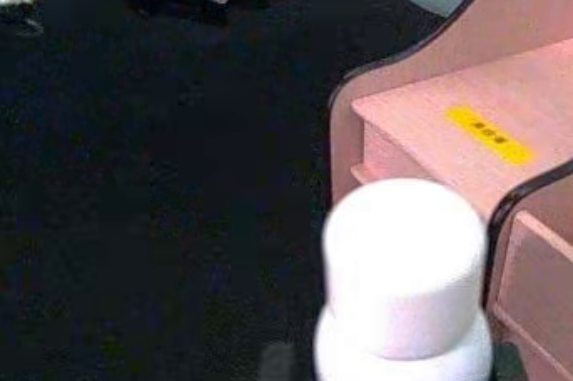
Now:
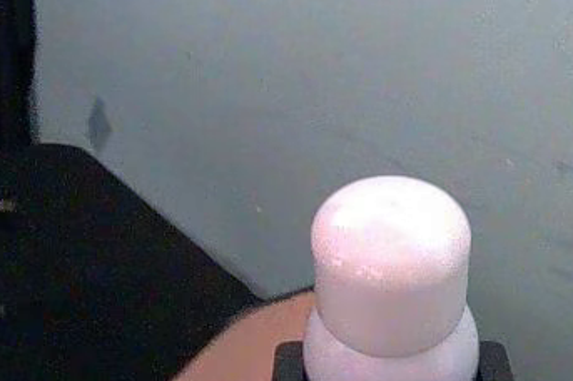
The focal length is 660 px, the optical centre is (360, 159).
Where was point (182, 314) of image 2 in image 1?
[398, 45]
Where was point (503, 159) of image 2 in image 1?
out of view
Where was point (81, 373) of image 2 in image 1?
[317, 86]
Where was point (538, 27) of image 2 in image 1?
out of view
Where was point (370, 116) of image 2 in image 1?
out of view
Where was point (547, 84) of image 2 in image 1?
out of view
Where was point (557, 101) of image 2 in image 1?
out of view
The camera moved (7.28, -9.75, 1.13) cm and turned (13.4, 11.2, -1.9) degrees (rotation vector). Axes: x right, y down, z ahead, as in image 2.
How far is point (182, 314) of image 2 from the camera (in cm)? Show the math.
In image 1: (398, 45)
Lens distortion: small
Without the rotation = (398, 45) rotated by (-13.4, -11.2, 1.9) degrees = (269, 200)
Parallax in y = 200 - 314 = -114 px
Pixels from centre = 200 - 159 = 41 px
Depth = (focal length * move down - pixels from centre * move ahead) / parallax = (660 * (-9.75) - 41 * 1.13) / (-114) = (-6435 - 46.33) / (-114) = -6481.33 / (-114) = 56.9 cm
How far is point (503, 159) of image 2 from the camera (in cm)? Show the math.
In image 1: out of view, so can't triangulate
Depth by eye ~ 39.3 cm
